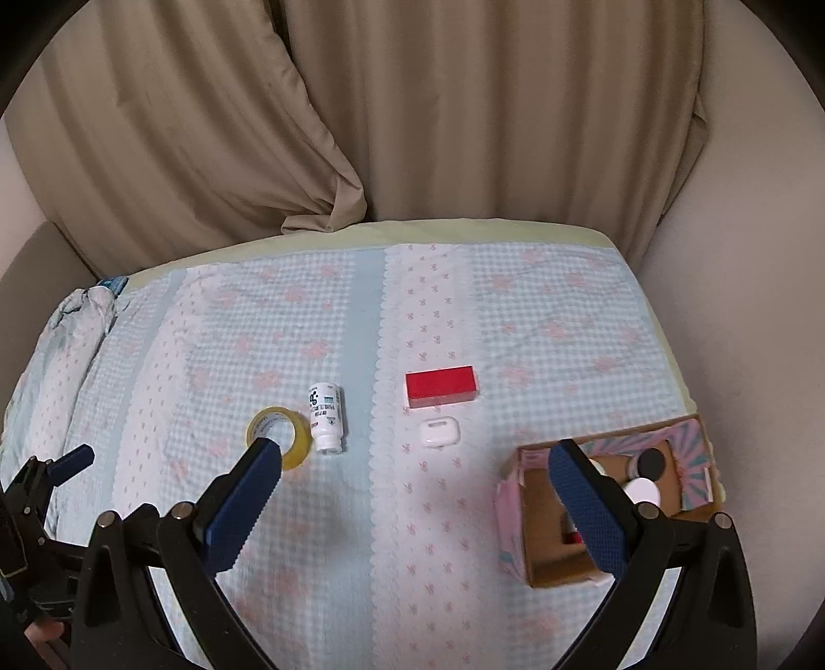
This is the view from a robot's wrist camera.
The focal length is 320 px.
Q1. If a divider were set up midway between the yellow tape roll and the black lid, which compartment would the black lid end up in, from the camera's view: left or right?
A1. right

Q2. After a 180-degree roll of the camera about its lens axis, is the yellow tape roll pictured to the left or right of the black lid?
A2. right

